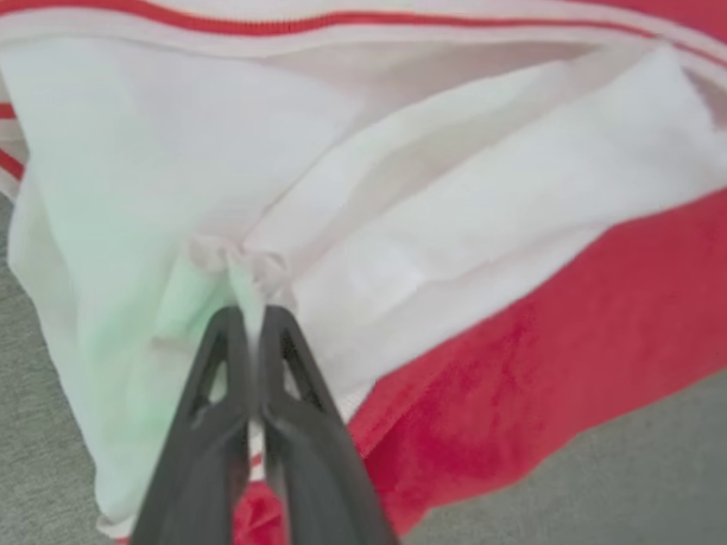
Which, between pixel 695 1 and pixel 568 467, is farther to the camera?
pixel 568 467

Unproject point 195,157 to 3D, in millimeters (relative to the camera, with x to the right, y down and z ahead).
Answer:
(-37, -26, 125)

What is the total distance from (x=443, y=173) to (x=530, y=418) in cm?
8.7

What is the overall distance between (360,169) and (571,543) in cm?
15.3

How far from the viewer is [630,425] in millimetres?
210

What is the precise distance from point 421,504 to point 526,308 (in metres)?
0.066

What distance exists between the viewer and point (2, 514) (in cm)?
15.9

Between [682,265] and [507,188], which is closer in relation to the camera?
[507,188]

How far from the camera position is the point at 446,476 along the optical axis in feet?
0.609

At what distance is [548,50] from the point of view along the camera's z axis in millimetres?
154

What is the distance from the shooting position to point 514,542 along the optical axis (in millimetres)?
208

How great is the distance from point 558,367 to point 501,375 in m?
0.019

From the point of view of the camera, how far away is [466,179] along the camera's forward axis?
0.476ft

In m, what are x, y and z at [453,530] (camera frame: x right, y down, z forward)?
(0.028, 0.083, 0.203)

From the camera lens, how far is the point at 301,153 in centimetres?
13.6

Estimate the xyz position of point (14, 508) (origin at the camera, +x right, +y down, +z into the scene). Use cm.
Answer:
(-10.0, 7.0, 16.0)

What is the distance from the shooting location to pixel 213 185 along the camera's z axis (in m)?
0.127

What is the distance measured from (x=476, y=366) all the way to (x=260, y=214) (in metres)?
0.083

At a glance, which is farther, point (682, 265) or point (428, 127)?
point (682, 265)

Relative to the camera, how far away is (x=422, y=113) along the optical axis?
0.144 metres
